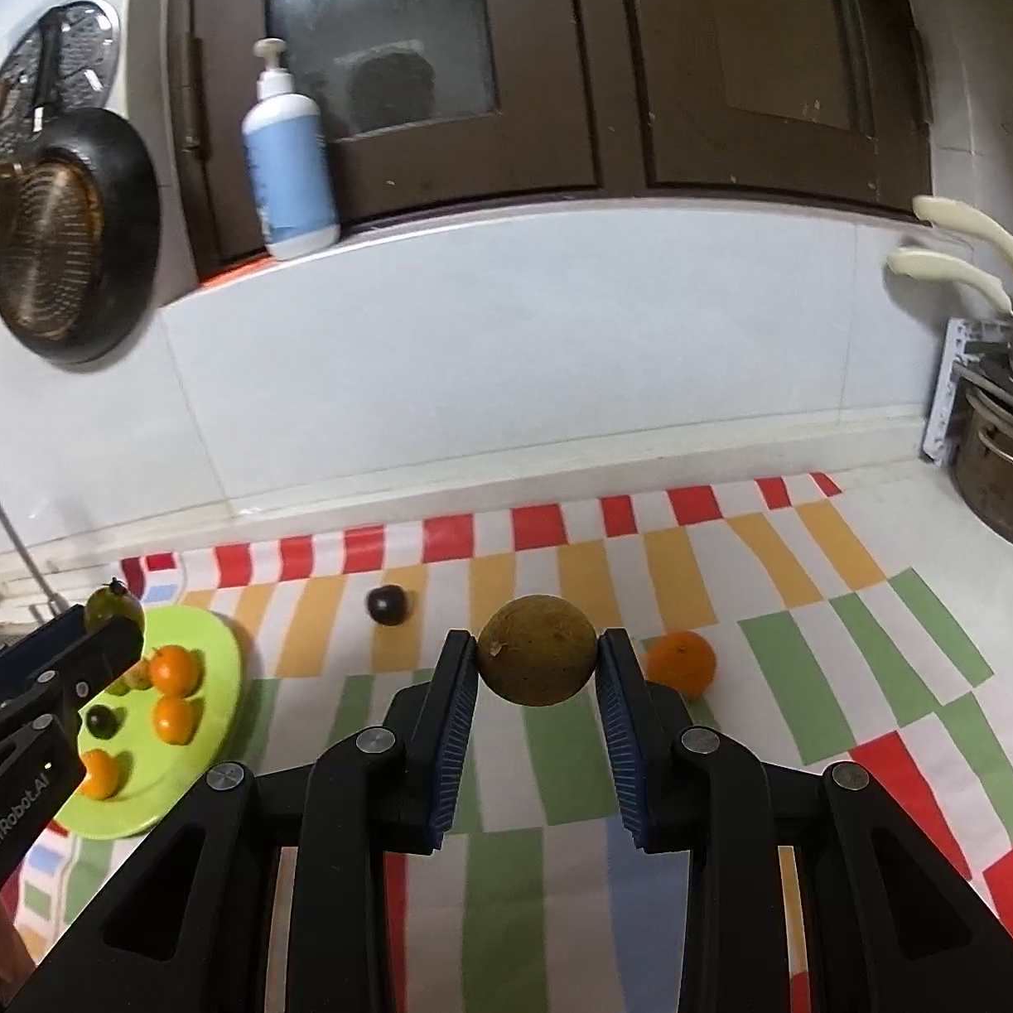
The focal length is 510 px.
Scanning the photo from its left edge to its right, does the centre come before or after the orange located at x=682, y=661? Answer in JSON. -> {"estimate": "before"}
In a horizontally flipped print of this photo, which half, left or right, should you tell a friend to check for the orange located at x=682, y=661? Answer in JSON. -> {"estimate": "left"}
